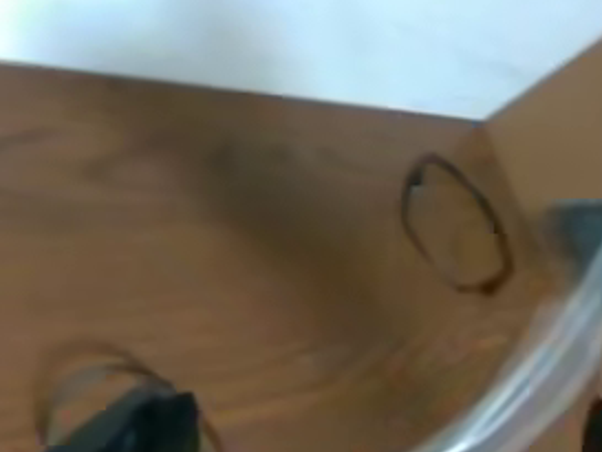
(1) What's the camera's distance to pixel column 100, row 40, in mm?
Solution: ~654 mm
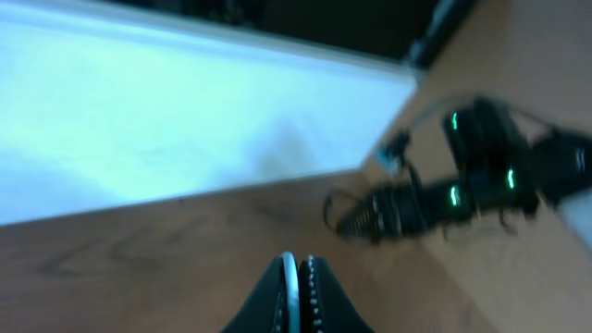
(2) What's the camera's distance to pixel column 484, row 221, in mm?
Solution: ~808 mm
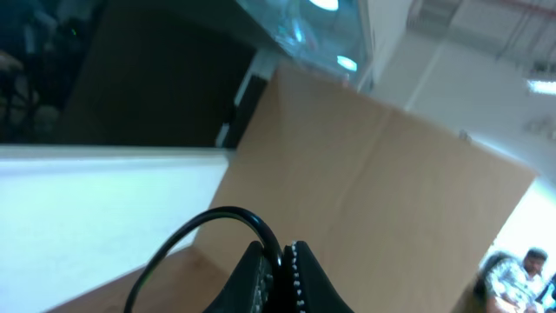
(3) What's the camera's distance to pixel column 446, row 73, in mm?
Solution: ~3236 mm
